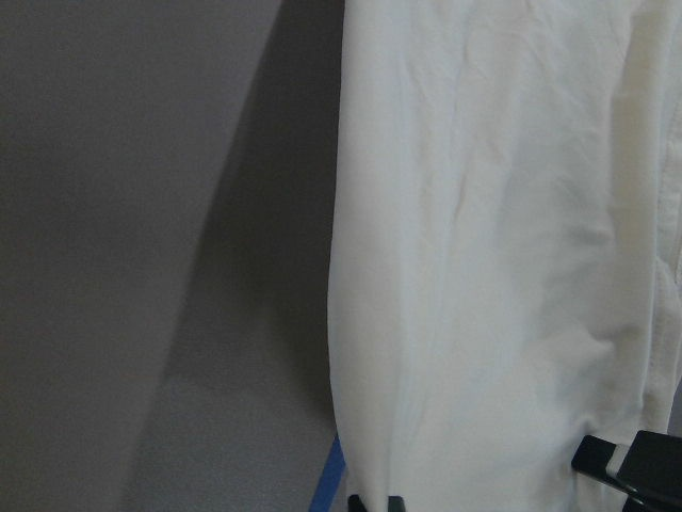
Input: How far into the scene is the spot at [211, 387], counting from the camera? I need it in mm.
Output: 209mm
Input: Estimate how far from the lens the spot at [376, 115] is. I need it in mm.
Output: 174mm
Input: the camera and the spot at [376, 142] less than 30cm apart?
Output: Yes
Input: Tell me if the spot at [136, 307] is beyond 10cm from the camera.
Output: Yes
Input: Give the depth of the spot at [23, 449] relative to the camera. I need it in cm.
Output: 18.2cm
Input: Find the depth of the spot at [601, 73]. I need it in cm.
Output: 29.2cm
